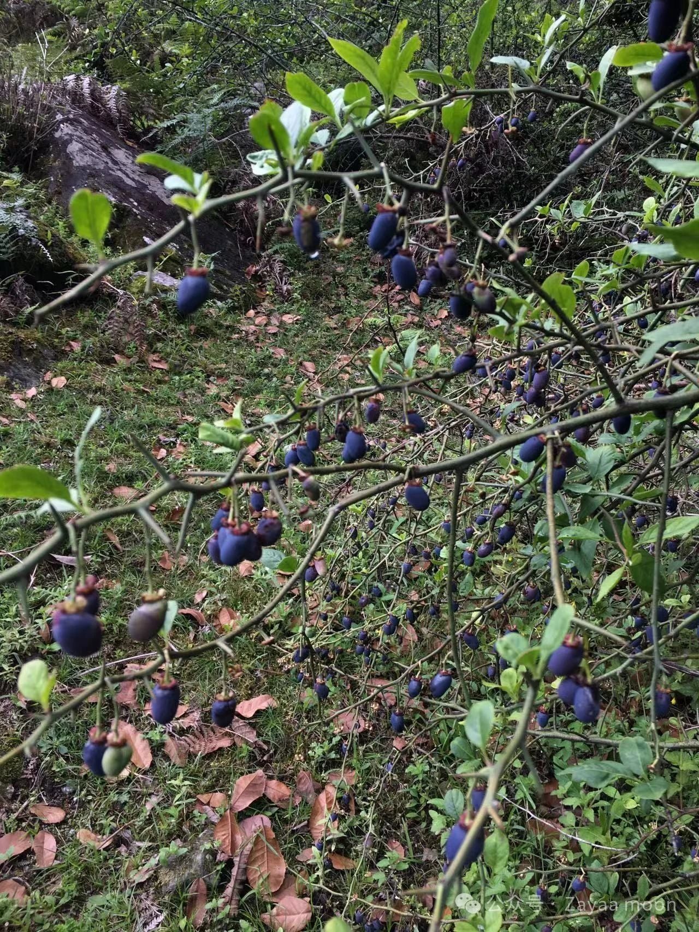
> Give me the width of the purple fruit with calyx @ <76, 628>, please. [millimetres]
Around 20 millimetres, I'd say.
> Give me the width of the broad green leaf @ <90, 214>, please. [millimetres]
Around 18 millimetres, I'd say.
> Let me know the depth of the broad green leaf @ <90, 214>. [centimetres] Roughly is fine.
34 centimetres, roughly.
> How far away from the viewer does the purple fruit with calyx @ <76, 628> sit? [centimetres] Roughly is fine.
That's 33 centimetres.
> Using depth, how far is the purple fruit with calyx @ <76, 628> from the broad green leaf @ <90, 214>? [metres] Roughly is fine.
It comes to 0.18 metres.
